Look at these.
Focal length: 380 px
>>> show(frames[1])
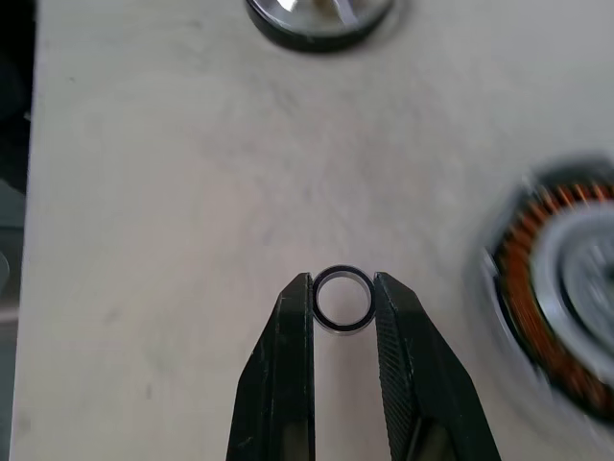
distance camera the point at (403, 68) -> 18.4 cm.
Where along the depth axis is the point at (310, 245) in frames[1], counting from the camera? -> I'd estimate 14.6 cm.
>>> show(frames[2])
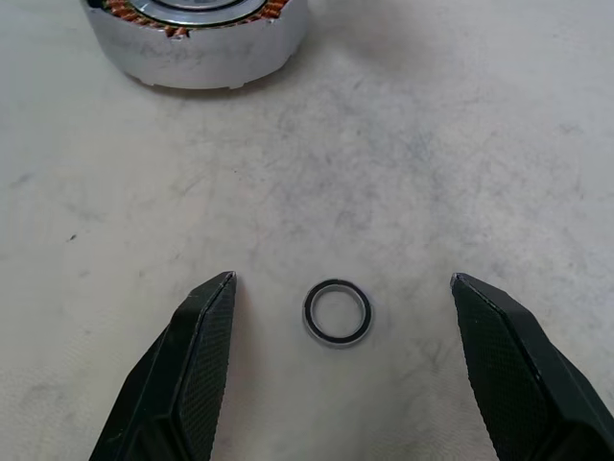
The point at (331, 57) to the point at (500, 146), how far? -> approx 7.7 cm
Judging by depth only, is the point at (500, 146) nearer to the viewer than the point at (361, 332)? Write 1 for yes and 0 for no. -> 0
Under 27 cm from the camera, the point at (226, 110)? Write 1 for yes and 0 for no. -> 1
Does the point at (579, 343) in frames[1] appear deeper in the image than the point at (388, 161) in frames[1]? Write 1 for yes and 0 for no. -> 0
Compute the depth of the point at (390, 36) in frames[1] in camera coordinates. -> 19.3 cm.
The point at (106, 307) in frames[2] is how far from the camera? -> Its depth is about 10.4 cm.
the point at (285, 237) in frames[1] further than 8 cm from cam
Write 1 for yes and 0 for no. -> 1
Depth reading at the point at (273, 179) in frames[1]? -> I'd say 16.0 cm.
